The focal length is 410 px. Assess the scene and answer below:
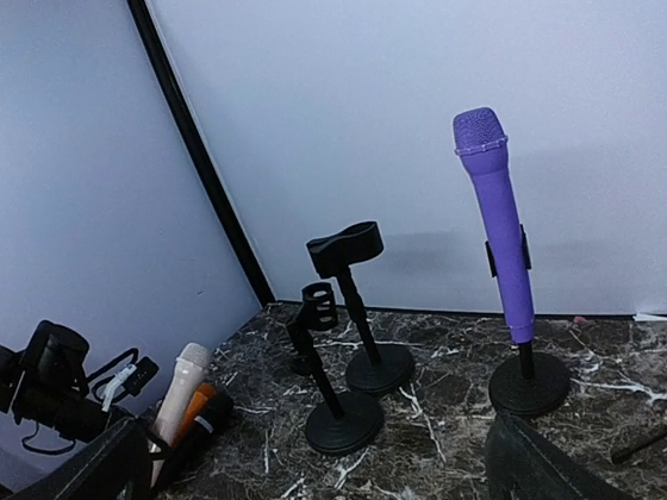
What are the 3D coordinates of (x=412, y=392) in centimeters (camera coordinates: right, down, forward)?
(11.4, 20.4, 55.5)

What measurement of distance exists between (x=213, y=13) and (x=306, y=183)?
1.280 feet

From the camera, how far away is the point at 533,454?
0.075 metres

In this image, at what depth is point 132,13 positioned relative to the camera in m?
0.760

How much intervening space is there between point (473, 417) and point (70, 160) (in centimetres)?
83.0

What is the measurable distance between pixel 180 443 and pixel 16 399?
0.286 m

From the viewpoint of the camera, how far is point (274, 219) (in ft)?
2.879

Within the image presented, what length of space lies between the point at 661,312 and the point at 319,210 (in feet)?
2.075

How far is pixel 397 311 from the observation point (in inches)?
30.09

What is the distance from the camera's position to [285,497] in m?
0.452

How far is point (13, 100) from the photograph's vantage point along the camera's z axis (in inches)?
22.82

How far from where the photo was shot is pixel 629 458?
12.44 inches

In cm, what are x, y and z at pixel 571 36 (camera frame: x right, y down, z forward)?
(29.2, -25.6, 39.1)

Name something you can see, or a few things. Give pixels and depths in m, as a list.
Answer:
- purple microphone (498,231): 0.349 m

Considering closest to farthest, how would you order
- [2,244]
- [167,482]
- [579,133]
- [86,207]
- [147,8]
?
1. [579,133]
2. [167,482]
3. [2,244]
4. [86,207]
5. [147,8]

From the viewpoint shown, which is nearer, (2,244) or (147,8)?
(2,244)

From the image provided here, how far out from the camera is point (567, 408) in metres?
0.415

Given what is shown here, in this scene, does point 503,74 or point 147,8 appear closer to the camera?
point 503,74
